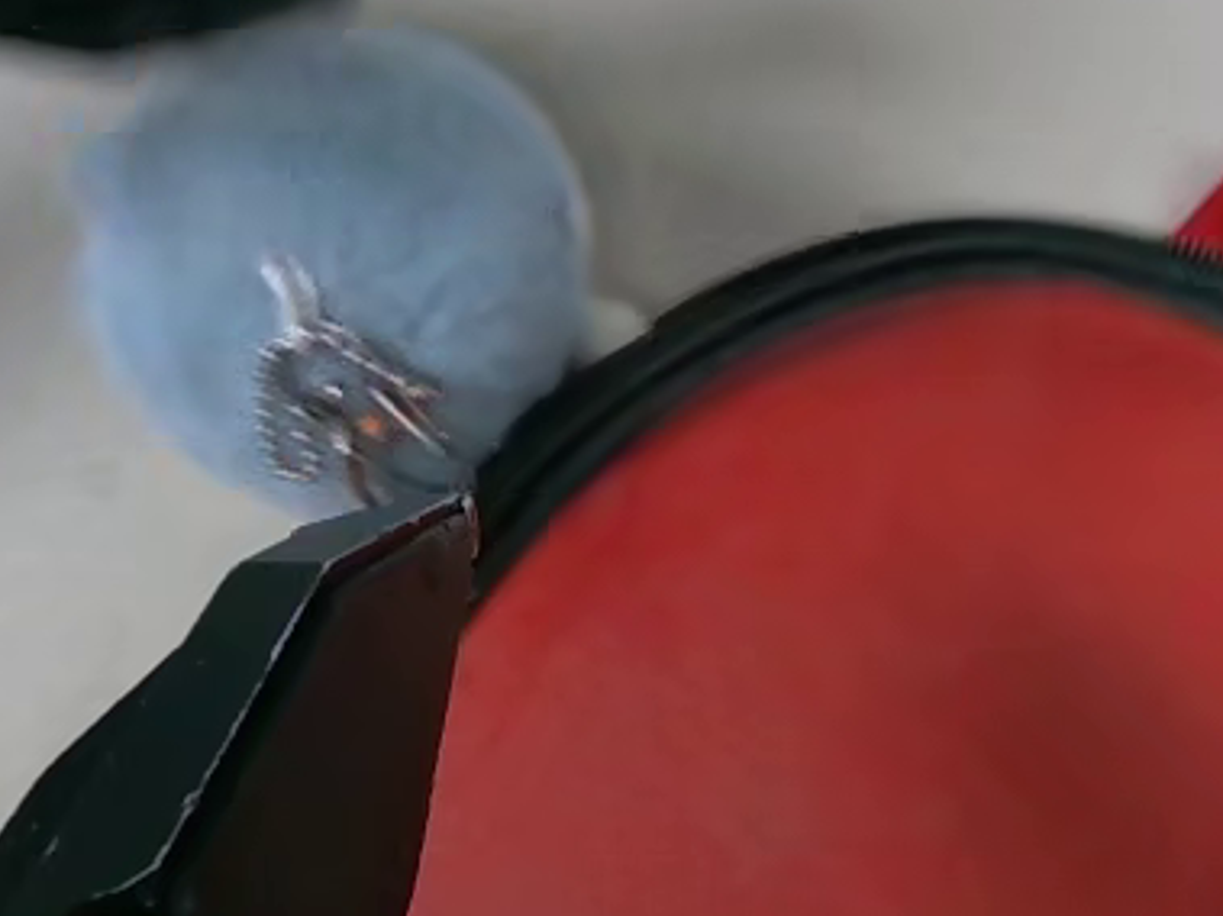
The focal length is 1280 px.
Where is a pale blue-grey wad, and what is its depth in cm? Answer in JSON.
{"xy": [340, 288], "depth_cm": 16.8}
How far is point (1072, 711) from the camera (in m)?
0.160
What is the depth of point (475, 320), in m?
0.173
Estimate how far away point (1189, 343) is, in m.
0.188
